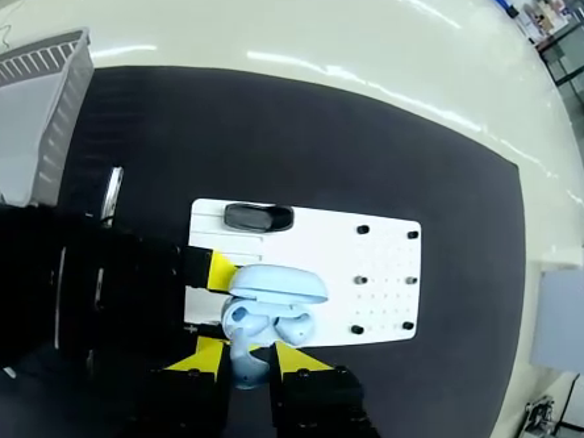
| the spot at 126,74 z-depth | 29.1 cm |
| earbud pixel | 243,367 |
